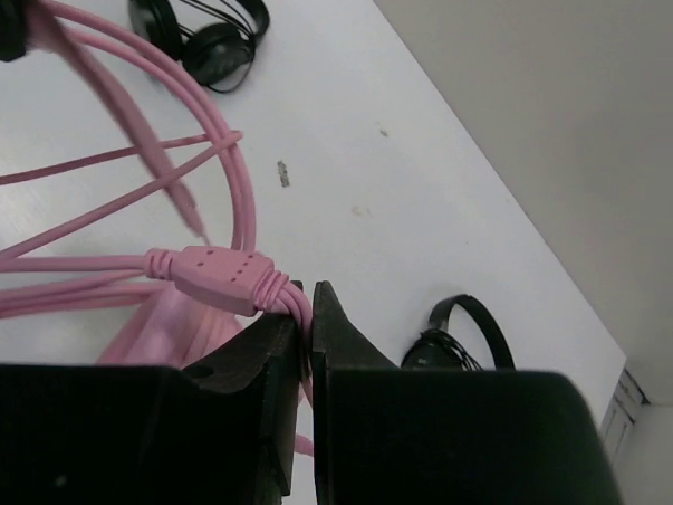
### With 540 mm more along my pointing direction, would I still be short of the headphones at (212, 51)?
No.

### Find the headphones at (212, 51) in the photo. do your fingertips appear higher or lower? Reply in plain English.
The fingertips are lower in the photo.

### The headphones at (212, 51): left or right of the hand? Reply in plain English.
Easy: left.

